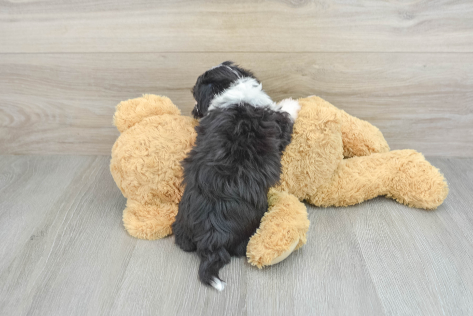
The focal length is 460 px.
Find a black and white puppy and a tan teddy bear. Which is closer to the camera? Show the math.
Black and white puppy: at (230, 166), depth ≈ 58.1 cm
Tan teddy bear: at (308, 171), depth ≈ 65.7 cm
Comparison: 58.1 < 65.7
Closer to the camera: black and white puppy
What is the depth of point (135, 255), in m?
0.622
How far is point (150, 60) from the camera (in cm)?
76.8
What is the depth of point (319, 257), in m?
0.611
